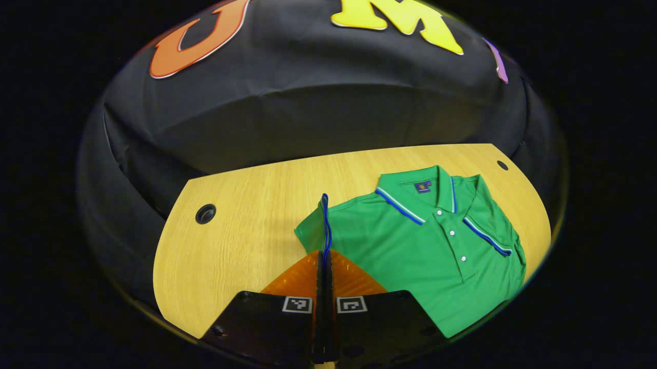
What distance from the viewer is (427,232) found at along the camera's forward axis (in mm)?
197

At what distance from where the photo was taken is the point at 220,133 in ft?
0.911

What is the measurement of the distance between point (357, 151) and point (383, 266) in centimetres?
28.2

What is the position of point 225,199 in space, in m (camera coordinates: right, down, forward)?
(-0.201, 0.032, 0.275)

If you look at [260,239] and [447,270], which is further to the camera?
[260,239]

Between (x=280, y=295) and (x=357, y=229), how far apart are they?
0.159m

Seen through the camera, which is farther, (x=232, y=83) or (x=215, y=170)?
(x=215, y=170)

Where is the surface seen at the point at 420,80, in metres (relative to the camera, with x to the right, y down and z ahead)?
(0.193, -0.252, 0.238)

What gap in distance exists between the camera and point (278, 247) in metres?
0.199

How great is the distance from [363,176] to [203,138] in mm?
356

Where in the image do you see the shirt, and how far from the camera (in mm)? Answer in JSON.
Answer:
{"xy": [431, 256], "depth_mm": 165}

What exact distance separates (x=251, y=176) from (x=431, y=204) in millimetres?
353

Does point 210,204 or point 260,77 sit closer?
point 260,77

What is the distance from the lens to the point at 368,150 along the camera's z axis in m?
0.369

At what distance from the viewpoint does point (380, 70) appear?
22.9 centimetres

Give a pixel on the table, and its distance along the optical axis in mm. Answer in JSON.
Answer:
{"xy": [246, 230], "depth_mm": 221}

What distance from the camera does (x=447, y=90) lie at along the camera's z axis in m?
0.249

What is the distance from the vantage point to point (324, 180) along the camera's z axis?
0.300 meters

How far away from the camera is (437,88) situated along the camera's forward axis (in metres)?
0.249
